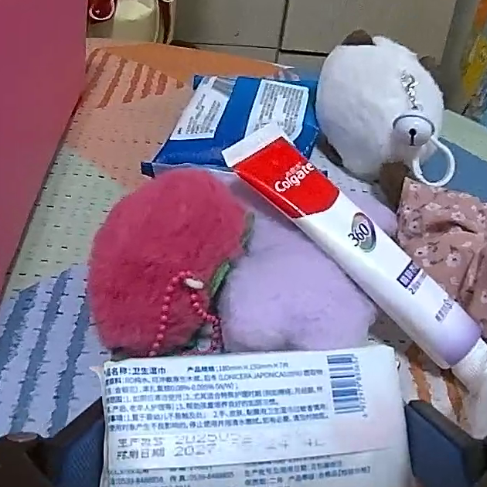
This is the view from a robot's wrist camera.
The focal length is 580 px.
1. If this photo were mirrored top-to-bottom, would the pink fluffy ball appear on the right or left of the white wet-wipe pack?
Left.
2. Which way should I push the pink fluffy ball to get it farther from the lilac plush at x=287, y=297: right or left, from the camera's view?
Left.
